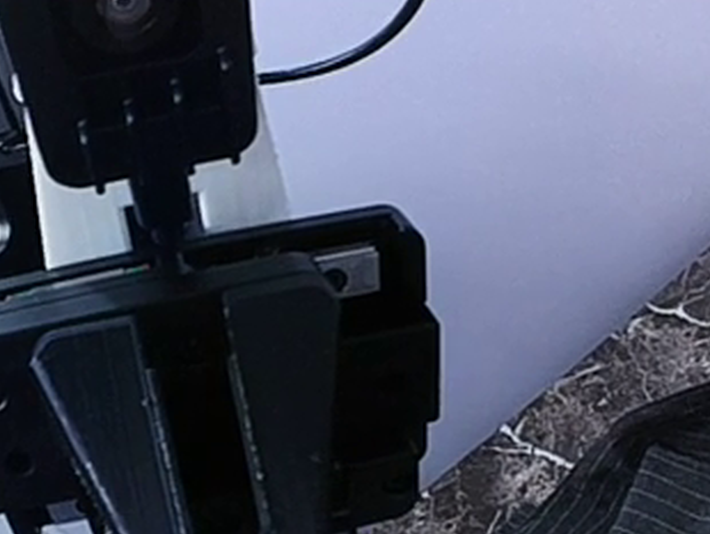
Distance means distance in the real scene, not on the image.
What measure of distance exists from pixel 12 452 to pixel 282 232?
0.07 meters

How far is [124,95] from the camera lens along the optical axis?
4.36 inches

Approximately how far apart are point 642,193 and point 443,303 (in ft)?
0.67

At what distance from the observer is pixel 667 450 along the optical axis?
41.9cm

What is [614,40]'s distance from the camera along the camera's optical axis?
635 millimetres

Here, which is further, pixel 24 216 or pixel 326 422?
pixel 24 216

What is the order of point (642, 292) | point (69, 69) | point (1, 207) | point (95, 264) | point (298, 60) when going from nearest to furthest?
1. point (69, 69)
2. point (95, 264)
3. point (1, 207)
4. point (298, 60)
5. point (642, 292)

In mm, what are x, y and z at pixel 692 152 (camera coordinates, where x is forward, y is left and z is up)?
(661, -303, 109)

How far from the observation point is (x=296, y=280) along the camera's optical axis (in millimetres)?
138

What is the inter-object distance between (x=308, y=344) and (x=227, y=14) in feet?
0.18

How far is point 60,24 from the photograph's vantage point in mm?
100

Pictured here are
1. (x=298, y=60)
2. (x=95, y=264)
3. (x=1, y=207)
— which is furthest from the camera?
(x=298, y=60)

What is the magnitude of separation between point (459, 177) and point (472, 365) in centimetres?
15.8

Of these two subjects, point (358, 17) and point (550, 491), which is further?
point (358, 17)

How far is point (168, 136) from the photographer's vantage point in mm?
117

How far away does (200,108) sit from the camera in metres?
0.12

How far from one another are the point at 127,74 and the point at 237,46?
0.054 feet

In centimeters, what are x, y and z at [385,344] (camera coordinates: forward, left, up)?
(16.1, -0.6, -1.6)

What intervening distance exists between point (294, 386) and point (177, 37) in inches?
2.23

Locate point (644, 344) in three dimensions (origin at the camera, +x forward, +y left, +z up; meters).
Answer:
(0.598, -0.232, -0.058)

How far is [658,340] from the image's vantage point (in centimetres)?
58.7

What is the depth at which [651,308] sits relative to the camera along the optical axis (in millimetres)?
631

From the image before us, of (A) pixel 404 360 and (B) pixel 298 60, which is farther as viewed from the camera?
(B) pixel 298 60
